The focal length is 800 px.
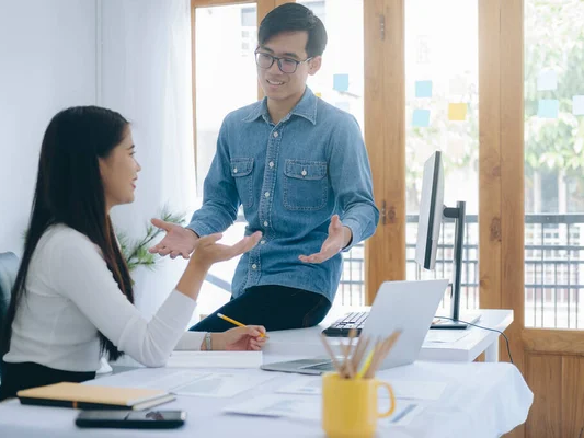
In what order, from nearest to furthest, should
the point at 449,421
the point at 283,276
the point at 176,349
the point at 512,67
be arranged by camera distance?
the point at 449,421 → the point at 176,349 → the point at 283,276 → the point at 512,67

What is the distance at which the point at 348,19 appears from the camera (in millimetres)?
3816

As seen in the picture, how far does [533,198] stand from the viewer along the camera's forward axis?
356cm

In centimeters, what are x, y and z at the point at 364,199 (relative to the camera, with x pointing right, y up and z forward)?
(19, 5, 207)

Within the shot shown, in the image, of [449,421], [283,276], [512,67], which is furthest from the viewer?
[512,67]

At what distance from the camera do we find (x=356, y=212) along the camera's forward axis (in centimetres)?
202

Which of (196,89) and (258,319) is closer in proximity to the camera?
(258,319)

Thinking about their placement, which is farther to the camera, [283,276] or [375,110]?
[375,110]

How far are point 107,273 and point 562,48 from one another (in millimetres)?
2662

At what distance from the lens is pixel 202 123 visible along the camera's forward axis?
13.6 feet

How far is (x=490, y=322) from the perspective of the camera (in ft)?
6.78

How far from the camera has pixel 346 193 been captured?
6.84ft

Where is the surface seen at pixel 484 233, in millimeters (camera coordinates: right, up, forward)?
(857, -66, 3588)

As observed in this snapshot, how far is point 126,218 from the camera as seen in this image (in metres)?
3.98

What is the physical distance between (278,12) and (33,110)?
74.5 inches

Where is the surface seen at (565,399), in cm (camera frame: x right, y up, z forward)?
(118, -77, 347)

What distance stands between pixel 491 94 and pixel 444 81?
0.75ft

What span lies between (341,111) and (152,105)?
6.40 feet

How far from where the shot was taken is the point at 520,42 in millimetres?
3535

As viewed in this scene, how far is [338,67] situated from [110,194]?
2317 millimetres

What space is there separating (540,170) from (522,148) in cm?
13

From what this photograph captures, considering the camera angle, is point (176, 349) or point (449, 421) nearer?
point (449, 421)

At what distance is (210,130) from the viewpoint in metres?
4.13
